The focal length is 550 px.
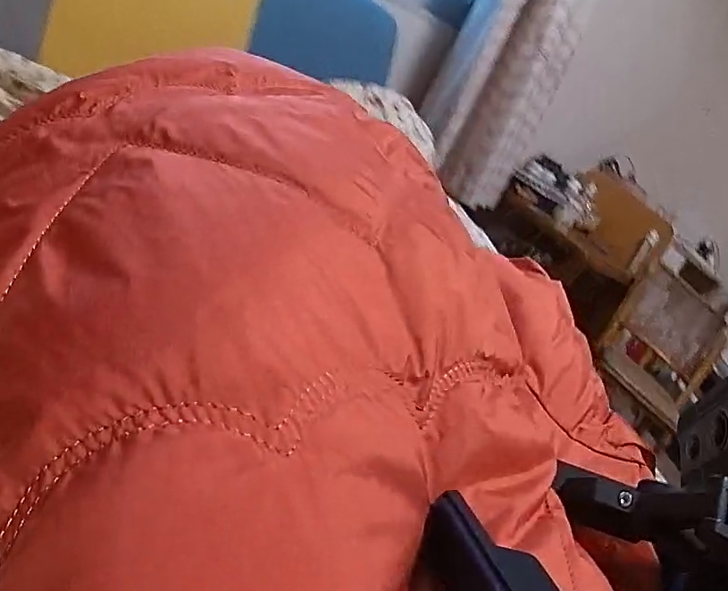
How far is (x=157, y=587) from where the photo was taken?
66 millimetres

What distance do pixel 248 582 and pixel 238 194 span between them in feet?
0.26

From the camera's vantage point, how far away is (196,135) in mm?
128

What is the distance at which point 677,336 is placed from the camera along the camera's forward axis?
6.324 ft

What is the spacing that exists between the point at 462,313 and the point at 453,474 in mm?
45

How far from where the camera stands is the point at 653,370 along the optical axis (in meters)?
1.88

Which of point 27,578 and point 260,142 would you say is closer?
point 27,578

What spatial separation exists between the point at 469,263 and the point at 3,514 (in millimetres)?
139

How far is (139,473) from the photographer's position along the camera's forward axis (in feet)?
0.25

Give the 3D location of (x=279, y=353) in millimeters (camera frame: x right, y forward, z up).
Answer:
(-15, 98, -10)

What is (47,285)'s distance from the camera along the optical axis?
98 mm

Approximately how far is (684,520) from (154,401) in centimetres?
16.3

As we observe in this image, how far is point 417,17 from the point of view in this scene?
1.50 meters

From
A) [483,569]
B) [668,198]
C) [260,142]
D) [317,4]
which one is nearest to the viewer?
[483,569]

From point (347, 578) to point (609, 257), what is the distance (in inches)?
80.00

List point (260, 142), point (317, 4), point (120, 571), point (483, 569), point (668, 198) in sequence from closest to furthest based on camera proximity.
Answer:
point (120, 571) < point (483, 569) < point (260, 142) < point (317, 4) < point (668, 198)

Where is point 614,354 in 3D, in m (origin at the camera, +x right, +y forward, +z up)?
(0.898, 1.818, -0.183)

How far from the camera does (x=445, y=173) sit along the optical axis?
1.63m

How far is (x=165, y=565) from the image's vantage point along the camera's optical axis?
69 millimetres

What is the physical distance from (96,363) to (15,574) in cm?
4.0

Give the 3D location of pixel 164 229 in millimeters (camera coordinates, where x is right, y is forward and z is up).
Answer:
(-39, 104, 14)

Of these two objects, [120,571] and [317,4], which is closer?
[120,571]

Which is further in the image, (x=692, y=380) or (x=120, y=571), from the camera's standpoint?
(x=692, y=380)
